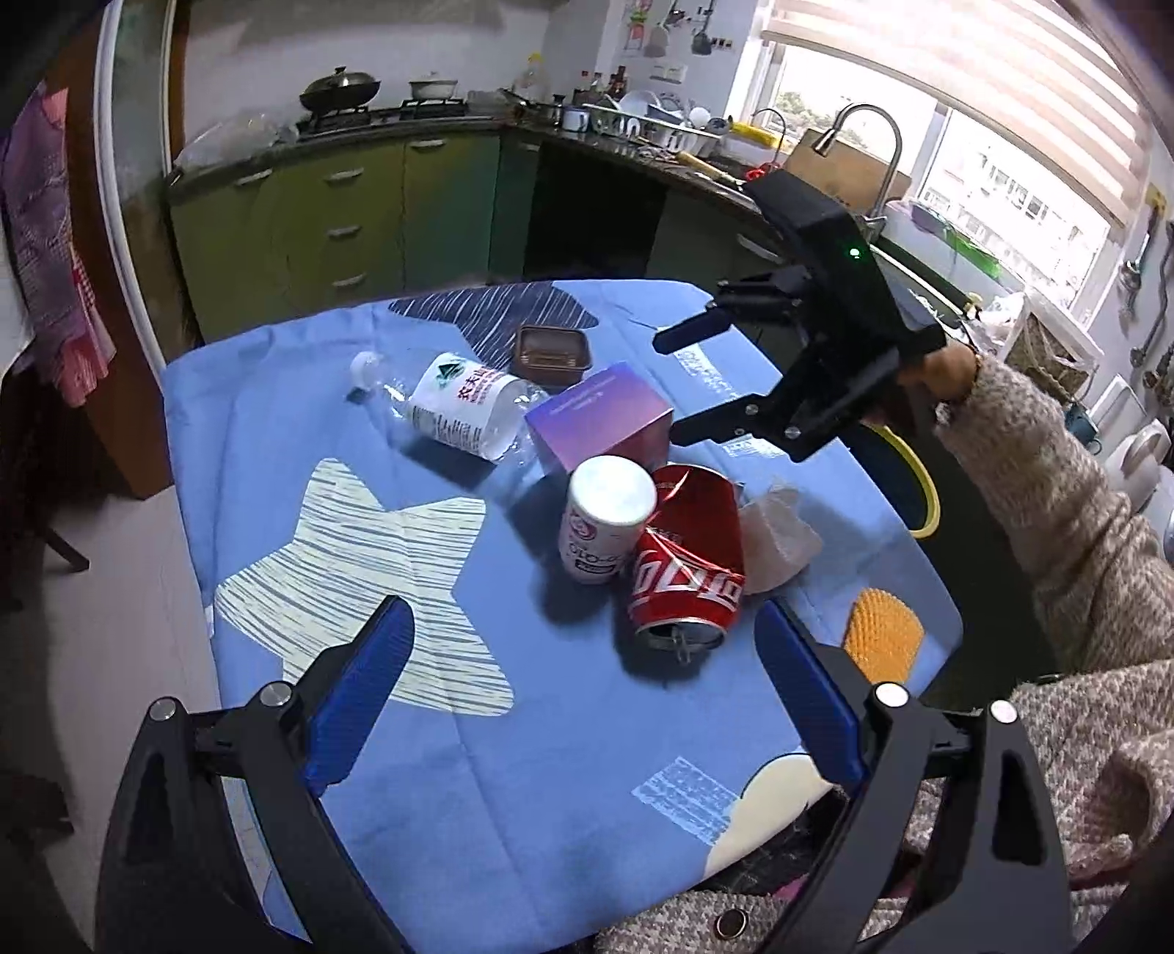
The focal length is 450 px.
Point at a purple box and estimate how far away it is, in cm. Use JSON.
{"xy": [599, 426], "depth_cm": 26.9}
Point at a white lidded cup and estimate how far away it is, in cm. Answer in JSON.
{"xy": [606, 518], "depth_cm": 22.7}
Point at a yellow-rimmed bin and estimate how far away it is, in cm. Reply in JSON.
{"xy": [921, 485], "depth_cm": 53.5}
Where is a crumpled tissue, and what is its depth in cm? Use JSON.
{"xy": [778, 525], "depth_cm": 31.4}
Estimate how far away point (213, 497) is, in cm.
27.4
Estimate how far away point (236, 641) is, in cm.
21.3
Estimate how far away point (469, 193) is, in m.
1.492
